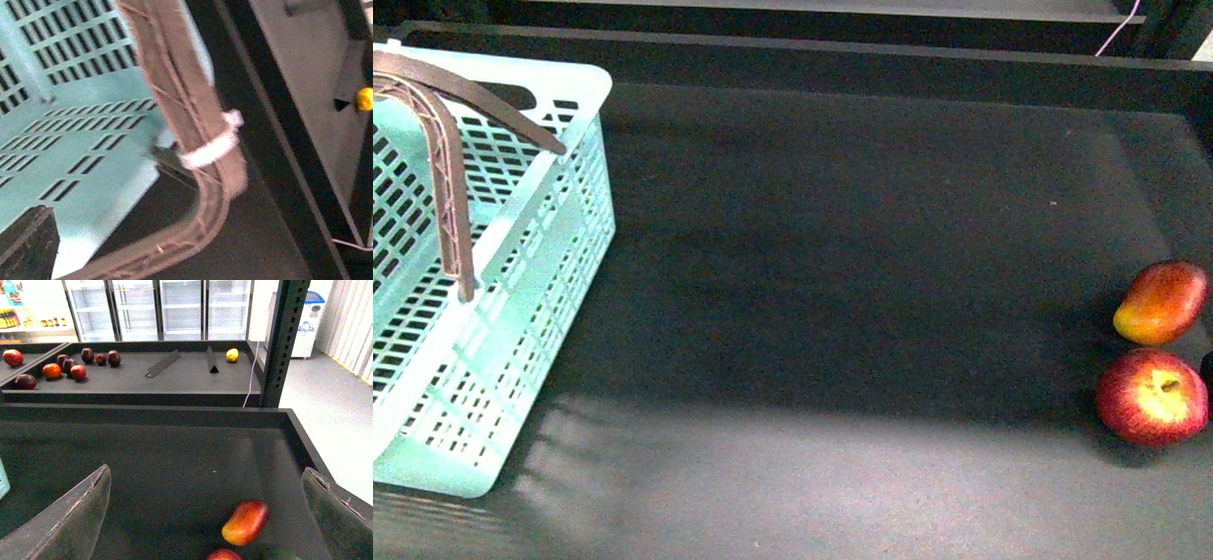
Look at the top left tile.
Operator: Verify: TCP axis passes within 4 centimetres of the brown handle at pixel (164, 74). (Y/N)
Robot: Y
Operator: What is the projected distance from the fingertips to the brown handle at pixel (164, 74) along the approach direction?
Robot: The brown handle at pixel (164, 74): 102 millimetres.
